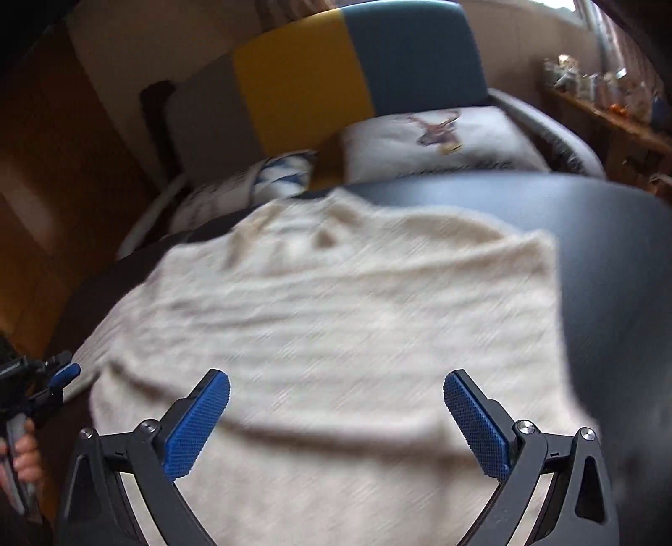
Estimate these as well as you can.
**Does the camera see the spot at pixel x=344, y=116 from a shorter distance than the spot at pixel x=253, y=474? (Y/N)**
N

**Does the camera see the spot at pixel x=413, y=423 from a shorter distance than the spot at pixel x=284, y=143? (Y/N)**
Y

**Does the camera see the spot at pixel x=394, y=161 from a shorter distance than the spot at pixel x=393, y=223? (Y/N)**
N

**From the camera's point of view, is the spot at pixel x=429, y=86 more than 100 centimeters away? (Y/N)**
N

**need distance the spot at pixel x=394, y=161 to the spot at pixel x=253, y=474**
61.3 centimeters

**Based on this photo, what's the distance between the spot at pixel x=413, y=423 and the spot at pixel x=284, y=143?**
84.8 centimeters

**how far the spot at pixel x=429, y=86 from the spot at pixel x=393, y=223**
66.0 centimeters

